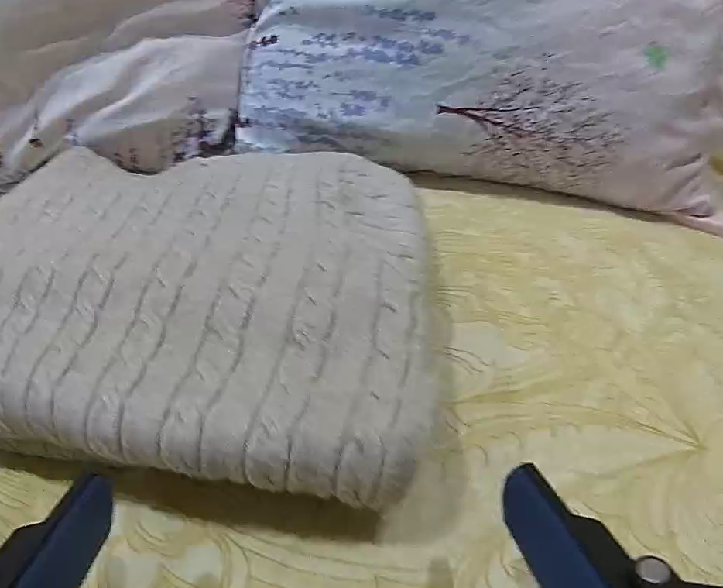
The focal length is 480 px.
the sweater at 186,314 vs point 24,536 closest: point 24,536
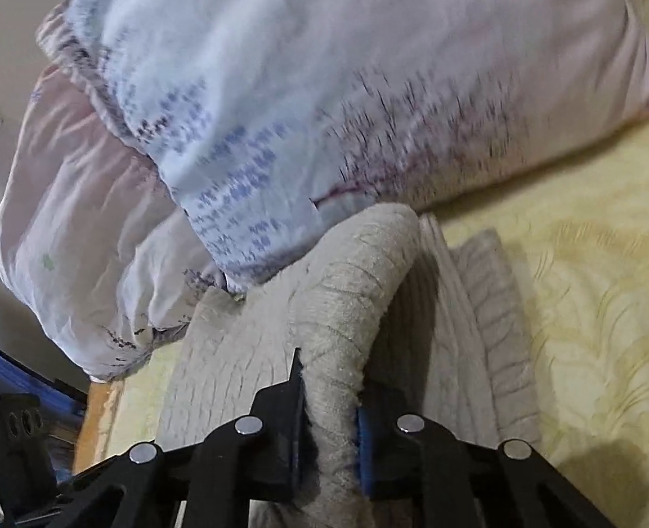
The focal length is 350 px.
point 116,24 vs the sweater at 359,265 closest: the sweater at 359,265
